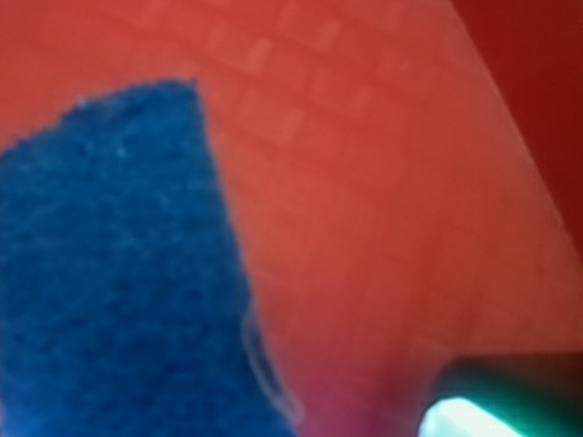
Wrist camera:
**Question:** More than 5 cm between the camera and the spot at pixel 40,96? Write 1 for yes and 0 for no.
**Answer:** 1

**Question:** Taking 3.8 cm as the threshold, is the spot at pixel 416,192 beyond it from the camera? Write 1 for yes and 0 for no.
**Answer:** 1

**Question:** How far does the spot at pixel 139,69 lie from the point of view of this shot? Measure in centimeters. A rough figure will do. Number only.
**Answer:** 8

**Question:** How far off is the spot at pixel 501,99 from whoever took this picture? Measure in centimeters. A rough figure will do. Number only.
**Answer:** 9

